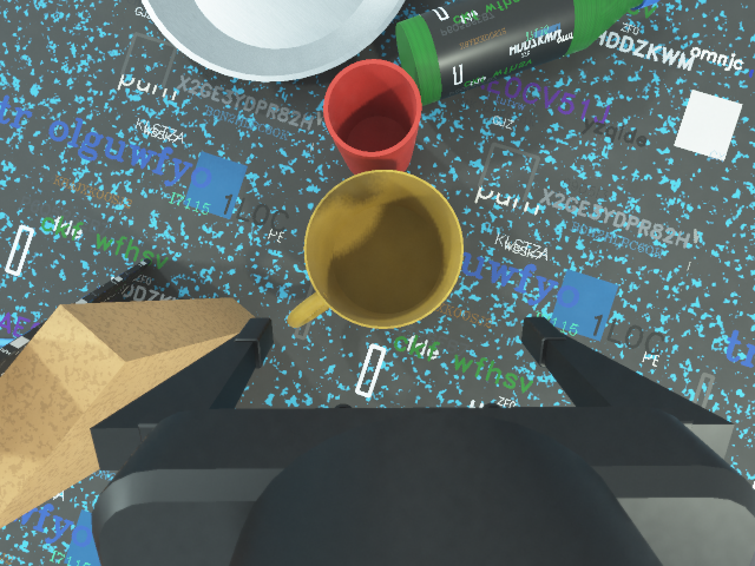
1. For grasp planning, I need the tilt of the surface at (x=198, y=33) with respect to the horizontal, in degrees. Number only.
27
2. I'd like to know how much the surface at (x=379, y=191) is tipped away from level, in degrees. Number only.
87
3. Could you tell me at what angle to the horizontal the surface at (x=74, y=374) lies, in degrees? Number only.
0
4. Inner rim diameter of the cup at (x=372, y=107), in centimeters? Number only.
5.4
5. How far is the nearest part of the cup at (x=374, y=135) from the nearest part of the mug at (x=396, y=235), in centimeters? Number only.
1.1
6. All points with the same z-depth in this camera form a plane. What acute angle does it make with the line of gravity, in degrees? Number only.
87
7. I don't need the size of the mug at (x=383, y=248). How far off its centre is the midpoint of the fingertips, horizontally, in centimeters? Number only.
4.2
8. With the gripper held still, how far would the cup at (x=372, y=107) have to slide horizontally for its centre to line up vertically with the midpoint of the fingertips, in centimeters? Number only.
12.8
